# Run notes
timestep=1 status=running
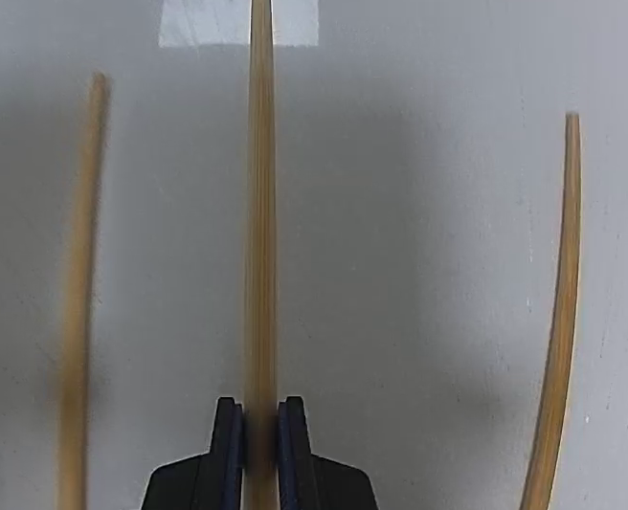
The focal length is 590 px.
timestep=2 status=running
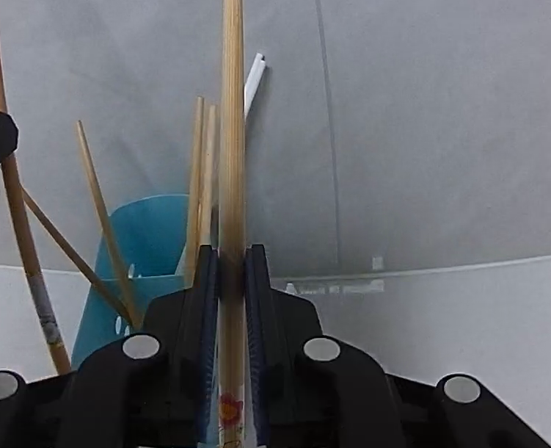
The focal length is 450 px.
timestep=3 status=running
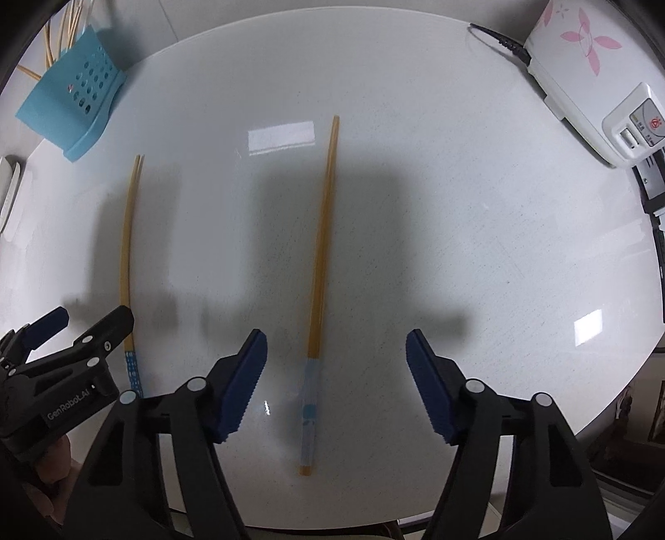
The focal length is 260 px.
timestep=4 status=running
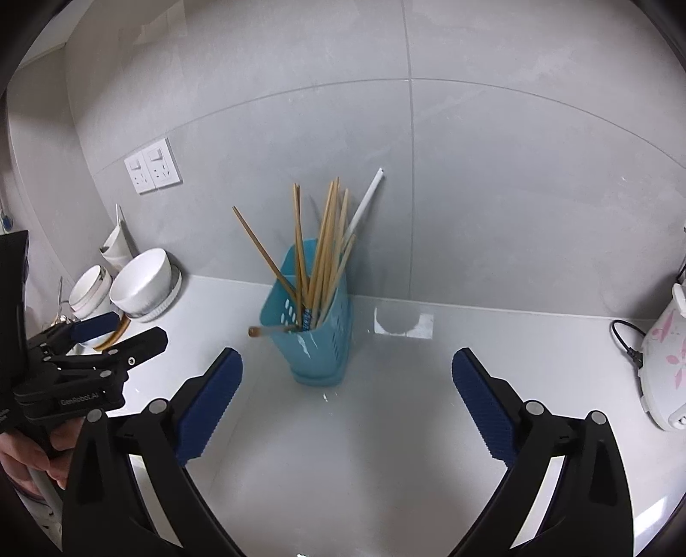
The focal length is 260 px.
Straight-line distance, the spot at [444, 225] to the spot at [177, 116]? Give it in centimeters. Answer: roughly 42.7 cm
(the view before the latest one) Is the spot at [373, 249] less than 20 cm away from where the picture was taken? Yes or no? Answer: Yes.
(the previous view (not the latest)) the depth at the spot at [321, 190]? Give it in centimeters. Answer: 15.4 cm or so.
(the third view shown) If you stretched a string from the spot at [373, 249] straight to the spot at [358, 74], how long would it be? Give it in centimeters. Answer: They're about 16.2 cm apart.
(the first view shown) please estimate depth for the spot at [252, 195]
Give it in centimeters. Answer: About 18.5 cm.
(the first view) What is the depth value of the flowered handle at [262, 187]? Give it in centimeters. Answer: It's 18.6 cm away.
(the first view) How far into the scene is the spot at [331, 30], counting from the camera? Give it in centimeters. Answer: It's 20.9 cm away.
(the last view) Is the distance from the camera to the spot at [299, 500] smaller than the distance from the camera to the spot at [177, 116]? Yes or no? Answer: Yes.
